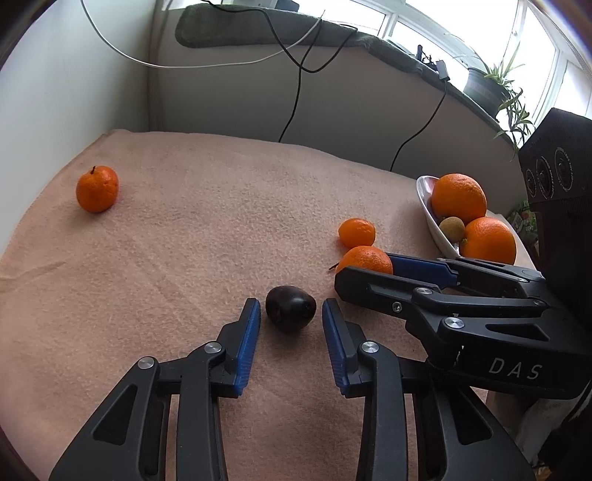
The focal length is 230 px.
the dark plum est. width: 1.1 inches
